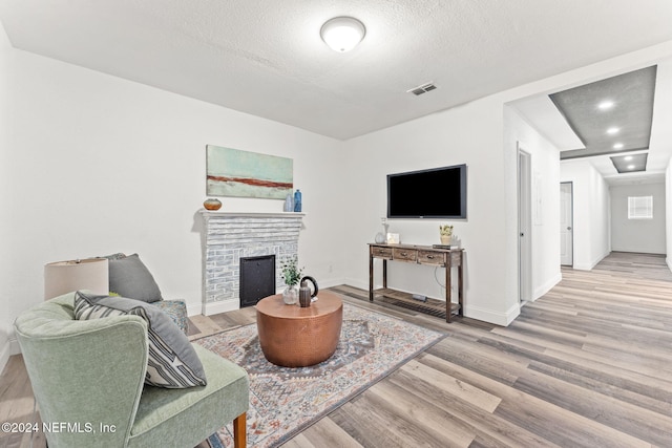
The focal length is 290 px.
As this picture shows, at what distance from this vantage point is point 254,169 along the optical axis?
13.4ft

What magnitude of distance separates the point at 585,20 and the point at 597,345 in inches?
108

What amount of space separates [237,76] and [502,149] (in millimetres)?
2946

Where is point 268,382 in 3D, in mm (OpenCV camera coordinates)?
(-484, 1132, 2098)

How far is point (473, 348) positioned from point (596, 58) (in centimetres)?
280

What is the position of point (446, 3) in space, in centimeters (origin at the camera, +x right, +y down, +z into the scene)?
(74, -147, 196)

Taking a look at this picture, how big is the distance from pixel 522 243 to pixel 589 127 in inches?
83.7

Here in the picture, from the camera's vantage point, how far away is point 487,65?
2.72 m

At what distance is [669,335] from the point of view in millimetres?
2949

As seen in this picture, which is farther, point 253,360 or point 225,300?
point 225,300

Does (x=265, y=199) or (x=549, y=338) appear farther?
(x=265, y=199)

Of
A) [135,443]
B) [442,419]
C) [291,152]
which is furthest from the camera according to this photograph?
[291,152]

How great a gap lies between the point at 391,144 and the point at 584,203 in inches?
205

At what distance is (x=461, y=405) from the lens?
186 cm

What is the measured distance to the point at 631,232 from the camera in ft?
32.2

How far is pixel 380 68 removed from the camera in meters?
2.80

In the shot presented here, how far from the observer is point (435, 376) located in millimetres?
2203

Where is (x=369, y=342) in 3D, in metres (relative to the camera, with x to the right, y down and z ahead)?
(0.31, 1.11, 2.76)

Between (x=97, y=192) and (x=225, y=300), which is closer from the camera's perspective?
(x=97, y=192)

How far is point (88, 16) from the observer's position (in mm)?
2131

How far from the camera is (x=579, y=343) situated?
2775mm

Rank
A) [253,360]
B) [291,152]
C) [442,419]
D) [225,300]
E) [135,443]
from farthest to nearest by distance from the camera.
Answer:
[291,152]
[225,300]
[253,360]
[442,419]
[135,443]

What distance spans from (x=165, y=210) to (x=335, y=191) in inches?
106
